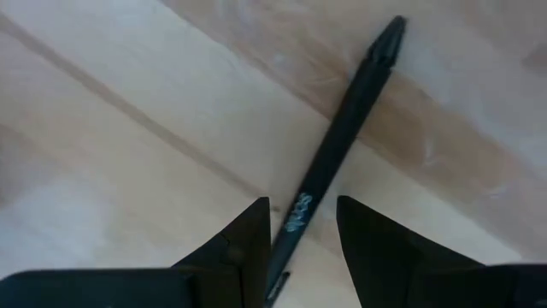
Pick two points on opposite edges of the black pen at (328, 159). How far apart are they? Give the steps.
Actual span: about 1.0 cm
Endpoints: (316, 153), (340, 165)
Apparent span = sqrt((340 - 316)^2 + (165 - 153)^2) = 27 px
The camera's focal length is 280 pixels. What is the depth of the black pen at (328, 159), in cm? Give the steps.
Depth = focal length * actual span / apparent span = 280 * 1.0 / 27 = 10.4 cm
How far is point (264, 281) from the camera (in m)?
0.089
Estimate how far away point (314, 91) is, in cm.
9.9
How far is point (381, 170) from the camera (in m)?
0.105
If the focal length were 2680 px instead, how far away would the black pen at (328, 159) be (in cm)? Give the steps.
Depth = focal length * actual span / apparent span = 2680 * 1.0 / 27 = 99.3 cm
